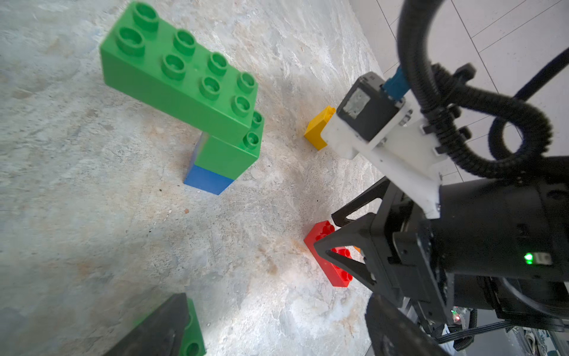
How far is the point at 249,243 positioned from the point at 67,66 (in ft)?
0.602

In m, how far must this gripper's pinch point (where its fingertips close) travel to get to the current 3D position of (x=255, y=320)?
0.087

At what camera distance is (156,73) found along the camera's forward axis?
7.9 centimetres

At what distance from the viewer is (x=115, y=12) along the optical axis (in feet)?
0.566

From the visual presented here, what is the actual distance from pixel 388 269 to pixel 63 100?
0.248 meters

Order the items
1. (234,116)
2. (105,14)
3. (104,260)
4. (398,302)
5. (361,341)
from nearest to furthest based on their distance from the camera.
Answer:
(234,116)
(104,260)
(398,302)
(105,14)
(361,341)

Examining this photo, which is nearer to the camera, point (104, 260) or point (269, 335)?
point (104, 260)

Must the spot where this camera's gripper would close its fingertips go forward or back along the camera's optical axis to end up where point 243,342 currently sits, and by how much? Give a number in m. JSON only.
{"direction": "forward", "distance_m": 0.057}

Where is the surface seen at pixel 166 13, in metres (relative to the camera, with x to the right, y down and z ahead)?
(-0.111, -0.166, 0.202)

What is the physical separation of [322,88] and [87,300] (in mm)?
362

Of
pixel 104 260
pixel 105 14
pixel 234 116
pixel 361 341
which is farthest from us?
pixel 361 341

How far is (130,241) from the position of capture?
132 mm

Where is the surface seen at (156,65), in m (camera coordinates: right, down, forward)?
(-0.048, -0.046, 0.080)

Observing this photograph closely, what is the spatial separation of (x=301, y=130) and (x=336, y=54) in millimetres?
247

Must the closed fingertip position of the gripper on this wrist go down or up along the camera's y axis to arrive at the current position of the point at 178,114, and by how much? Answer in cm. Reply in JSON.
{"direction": "up", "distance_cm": 8.3}

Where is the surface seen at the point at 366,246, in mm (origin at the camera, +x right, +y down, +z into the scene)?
(66, 41, 145)

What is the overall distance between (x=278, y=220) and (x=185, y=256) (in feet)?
0.301

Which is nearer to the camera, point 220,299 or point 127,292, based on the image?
point 127,292

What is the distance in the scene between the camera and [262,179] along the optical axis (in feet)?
0.683

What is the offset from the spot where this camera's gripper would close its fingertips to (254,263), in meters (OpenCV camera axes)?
(-0.019, 0.013, 0.081)

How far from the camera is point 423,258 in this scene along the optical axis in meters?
0.117

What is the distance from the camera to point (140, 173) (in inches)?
5.80

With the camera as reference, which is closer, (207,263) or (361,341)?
(207,263)

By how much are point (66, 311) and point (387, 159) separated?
208mm

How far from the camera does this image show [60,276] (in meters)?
0.110

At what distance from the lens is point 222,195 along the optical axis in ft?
0.583

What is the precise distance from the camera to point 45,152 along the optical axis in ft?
0.401
